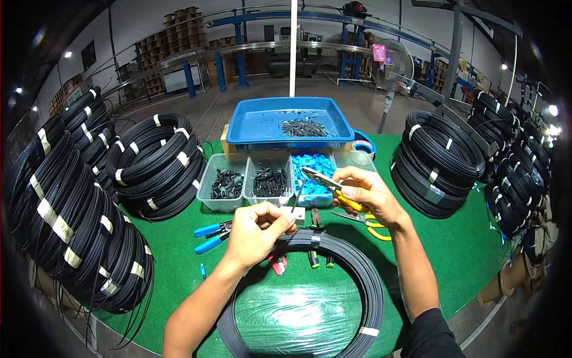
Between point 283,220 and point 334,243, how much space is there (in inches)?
5.94

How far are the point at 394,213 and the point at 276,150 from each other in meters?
0.372

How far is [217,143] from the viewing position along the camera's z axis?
26.29 inches

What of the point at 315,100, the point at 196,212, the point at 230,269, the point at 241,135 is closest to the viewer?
the point at 230,269

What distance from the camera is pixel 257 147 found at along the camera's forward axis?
1.912ft

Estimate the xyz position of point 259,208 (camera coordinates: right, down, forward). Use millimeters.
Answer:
(-36, 41, 268)

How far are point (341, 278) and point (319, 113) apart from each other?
0.539 m

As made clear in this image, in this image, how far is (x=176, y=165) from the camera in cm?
40.2

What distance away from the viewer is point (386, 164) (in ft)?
1.923

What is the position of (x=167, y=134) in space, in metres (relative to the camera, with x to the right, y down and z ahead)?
(-0.412, -0.163, 0.539)

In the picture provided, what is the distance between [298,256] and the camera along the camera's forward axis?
382 millimetres

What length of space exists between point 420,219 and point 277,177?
1.454ft

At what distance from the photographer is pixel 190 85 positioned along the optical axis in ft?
9.976

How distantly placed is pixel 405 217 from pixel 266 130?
1.478 feet

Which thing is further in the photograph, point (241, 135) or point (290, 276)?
point (241, 135)

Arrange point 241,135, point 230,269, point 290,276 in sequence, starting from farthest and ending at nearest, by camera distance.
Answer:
1. point 241,135
2. point 290,276
3. point 230,269

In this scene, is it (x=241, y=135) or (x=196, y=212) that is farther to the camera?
(x=241, y=135)

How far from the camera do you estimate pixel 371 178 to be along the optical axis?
263 millimetres

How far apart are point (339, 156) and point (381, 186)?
1.242 ft

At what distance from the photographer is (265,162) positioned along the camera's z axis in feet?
1.796

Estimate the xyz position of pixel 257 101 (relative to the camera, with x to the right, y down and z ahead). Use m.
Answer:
(-0.098, -0.294, 0.633)

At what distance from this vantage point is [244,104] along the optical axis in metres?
0.619

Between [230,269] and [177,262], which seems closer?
[230,269]
